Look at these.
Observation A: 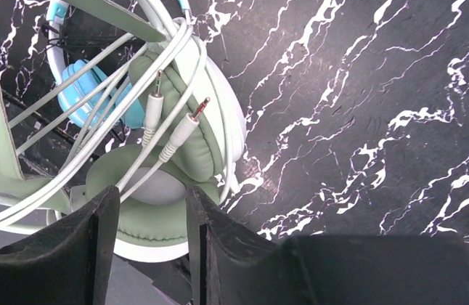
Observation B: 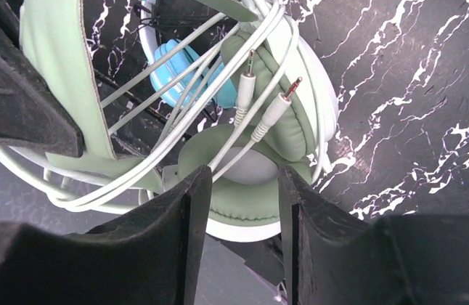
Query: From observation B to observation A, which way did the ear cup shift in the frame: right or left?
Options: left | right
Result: left
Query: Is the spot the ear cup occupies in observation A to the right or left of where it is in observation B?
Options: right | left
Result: left
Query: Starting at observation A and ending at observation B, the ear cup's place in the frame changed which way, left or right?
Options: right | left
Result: right
